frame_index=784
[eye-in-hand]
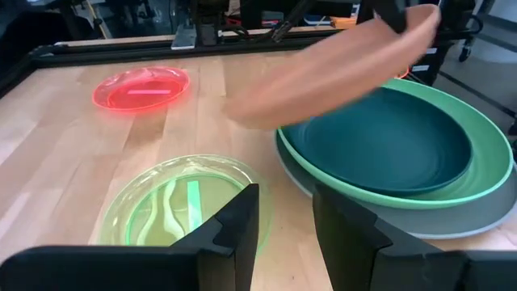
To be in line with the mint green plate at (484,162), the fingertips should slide 224 millimeters to the right.
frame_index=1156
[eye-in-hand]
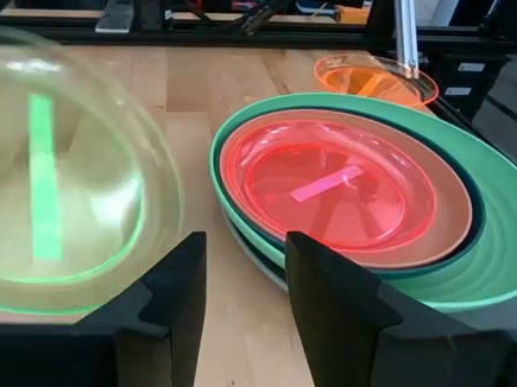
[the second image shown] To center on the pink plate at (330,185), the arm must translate right.
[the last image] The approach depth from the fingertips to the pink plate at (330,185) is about 212 millimeters.
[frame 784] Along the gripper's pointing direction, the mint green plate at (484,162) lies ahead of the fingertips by 154 millimeters.
